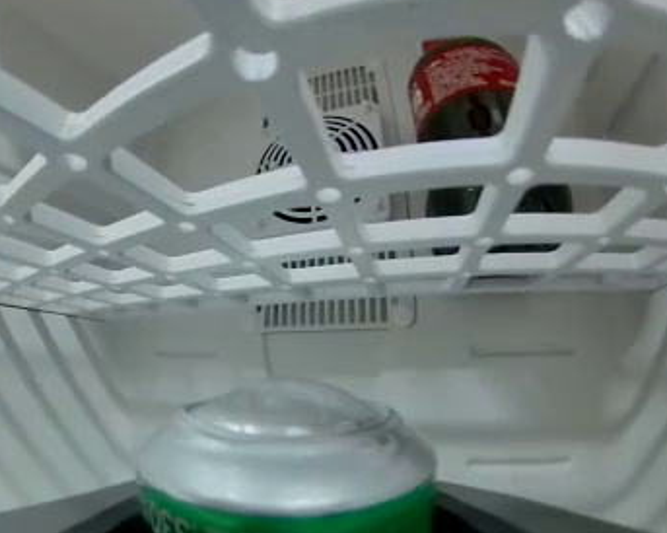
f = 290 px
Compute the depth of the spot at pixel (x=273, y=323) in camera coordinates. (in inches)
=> 6.7 inches.
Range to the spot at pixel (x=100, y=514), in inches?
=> 2.1 inches.
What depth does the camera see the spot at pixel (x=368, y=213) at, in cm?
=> 16.5 centimetres.
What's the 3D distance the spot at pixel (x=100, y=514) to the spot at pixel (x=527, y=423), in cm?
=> 18.9 centimetres.
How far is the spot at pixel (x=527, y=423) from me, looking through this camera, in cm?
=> 12.2 centimetres.
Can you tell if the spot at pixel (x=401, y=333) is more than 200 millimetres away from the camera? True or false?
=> False.
